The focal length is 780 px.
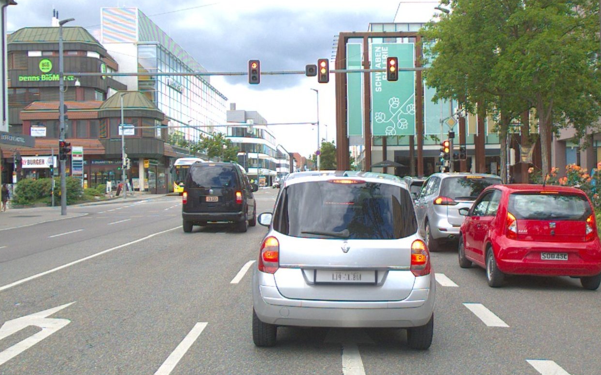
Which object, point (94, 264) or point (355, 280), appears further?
point (94, 264)

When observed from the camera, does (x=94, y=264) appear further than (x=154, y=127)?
No

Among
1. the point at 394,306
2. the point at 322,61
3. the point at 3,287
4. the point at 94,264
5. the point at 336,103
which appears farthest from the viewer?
the point at 336,103

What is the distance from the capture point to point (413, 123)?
64.6 metres

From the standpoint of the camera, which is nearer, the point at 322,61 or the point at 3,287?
the point at 3,287

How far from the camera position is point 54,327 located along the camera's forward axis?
7.91 metres

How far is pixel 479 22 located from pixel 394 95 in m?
41.5

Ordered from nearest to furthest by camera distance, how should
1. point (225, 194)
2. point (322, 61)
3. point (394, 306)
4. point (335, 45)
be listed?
point (394, 306) → point (225, 194) → point (322, 61) → point (335, 45)

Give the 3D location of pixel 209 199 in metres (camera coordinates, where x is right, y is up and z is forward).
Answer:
(-2.40, -0.30, 20.79)

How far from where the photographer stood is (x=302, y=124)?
65.4 meters

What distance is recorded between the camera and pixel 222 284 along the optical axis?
11033mm

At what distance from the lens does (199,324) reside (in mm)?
8192

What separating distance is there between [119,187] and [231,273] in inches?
2278

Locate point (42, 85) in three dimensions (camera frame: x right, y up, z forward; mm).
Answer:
(-25472, 9669, 78674)

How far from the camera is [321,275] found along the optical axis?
264 inches

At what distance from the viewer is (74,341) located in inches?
286

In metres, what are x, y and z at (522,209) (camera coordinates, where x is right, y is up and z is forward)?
(3.19, -0.31, 11.06)

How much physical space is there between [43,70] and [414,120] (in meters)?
38.2

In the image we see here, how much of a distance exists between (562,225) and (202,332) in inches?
223

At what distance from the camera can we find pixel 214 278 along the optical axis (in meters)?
11.7

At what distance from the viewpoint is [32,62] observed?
78.8m

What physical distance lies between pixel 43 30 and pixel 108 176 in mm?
15908

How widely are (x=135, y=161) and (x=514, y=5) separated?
55707mm
